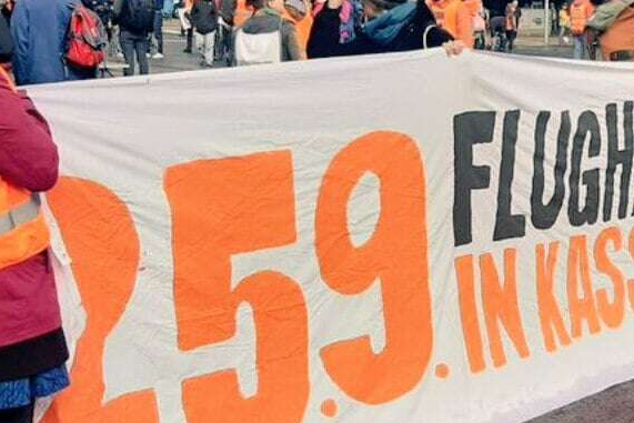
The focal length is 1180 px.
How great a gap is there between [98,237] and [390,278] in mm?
1261

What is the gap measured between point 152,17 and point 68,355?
52.6 ft

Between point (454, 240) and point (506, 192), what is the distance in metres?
0.35

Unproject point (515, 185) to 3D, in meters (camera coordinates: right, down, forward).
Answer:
(0.83, -0.11, 4.90)

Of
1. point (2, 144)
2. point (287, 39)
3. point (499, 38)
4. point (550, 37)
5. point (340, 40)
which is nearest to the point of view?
point (2, 144)

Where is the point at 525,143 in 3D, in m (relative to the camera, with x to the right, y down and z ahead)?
(0.87, -0.28, 4.92)

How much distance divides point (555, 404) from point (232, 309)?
167cm

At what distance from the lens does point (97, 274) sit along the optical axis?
11.9ft

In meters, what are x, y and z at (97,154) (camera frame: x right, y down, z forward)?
(-0.66, -0.17, 3.65)

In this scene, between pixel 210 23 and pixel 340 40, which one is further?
pixel 210 23

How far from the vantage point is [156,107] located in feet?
12.3

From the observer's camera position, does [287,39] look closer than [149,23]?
Yes

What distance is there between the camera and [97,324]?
11.9ft

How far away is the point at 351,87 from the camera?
14.1 feet

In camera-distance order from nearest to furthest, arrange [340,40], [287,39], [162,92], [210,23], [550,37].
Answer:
[162,92] < [340,40] < [287,39] < [210,23] < [550,37]

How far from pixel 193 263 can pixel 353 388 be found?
2.79 ft

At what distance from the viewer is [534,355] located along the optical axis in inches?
196

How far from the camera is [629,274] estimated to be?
541cm

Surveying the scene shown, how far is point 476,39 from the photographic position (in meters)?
24.5

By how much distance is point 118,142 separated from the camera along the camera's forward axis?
369cm

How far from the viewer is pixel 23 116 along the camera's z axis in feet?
10.6

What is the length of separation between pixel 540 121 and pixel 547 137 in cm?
9

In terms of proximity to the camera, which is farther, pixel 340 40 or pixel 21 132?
pixel 340 40
